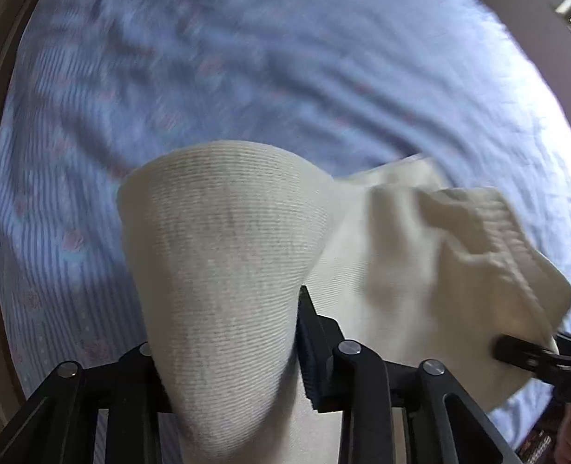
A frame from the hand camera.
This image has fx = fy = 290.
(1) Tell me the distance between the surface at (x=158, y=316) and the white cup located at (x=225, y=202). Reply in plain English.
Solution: I can't tell, because I don't see any white cup.
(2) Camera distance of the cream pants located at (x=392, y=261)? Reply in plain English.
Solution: The depth of the cream pants located at (x=392, y=261) is 16.1 centimeters.
